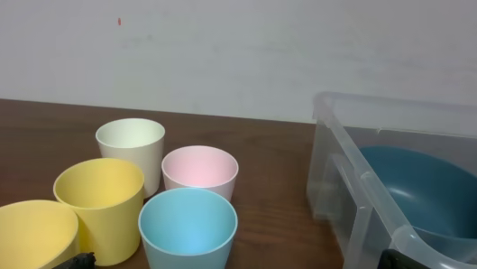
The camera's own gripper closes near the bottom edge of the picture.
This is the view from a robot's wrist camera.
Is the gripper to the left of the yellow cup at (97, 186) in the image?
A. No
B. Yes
A
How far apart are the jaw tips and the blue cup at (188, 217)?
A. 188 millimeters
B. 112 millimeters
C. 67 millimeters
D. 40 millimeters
A
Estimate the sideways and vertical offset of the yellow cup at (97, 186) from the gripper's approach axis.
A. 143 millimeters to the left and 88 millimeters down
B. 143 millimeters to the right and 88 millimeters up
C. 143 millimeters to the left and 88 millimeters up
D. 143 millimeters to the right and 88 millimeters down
A
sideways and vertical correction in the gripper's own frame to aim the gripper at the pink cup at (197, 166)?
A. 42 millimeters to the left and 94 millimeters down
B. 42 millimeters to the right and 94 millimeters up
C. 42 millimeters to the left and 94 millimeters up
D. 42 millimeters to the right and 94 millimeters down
A
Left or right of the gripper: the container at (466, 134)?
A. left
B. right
B
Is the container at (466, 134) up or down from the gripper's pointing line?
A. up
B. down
B
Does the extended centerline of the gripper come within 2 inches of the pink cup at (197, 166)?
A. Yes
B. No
B
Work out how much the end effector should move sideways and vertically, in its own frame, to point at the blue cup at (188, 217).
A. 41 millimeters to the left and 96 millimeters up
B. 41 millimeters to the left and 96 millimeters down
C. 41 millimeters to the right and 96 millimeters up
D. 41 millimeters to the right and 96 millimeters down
B
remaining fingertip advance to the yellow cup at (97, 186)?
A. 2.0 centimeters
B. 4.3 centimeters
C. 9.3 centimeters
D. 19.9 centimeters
D
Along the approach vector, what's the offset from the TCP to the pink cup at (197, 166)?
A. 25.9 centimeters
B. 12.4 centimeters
A
